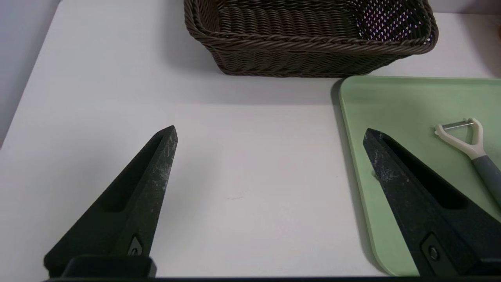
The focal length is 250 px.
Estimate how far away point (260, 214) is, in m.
0.29
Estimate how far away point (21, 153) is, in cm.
29.5
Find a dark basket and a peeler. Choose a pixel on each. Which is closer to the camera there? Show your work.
Dark basket: pixel (308, 38), depth ≈ 27.2 cm
Peeler: pixel (487, 170), depth ≈ 31.5 cm
Comparison: 27.2 < 31.5
Answer: dark basket
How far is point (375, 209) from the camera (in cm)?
29.8
